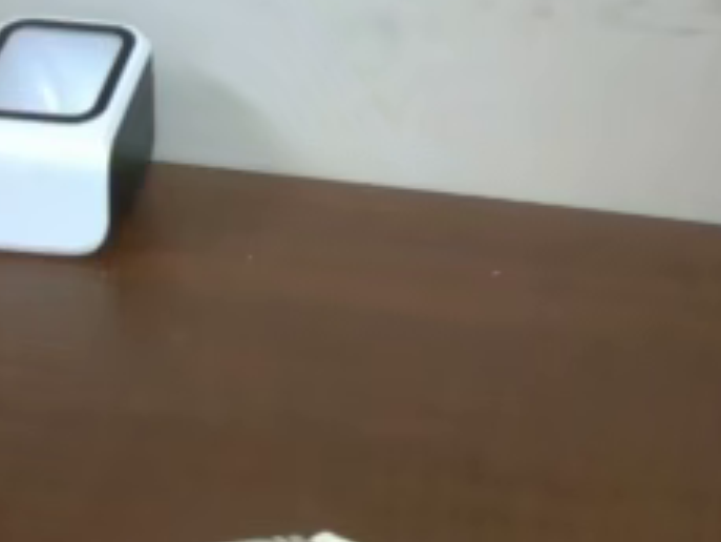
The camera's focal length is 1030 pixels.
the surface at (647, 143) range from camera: 23.6 inches
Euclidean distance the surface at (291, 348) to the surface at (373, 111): 8.0 inches
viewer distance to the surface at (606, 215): 24.3 inches
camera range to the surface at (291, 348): 18.6 inches
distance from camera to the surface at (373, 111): 24.5 inches
